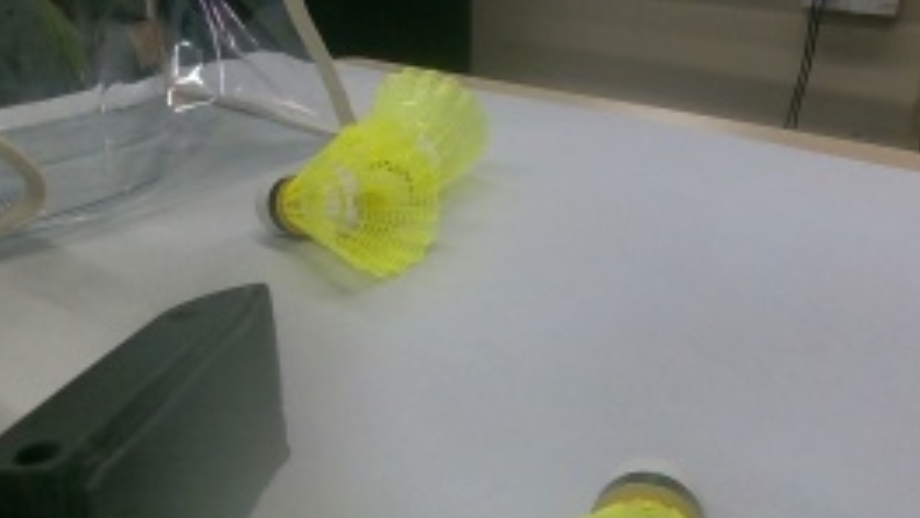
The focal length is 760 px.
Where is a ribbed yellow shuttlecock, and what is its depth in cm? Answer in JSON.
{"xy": [425, 99], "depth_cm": 37.4}
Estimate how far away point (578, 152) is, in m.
0.45
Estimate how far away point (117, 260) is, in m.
0.33
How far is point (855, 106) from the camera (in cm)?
148.9
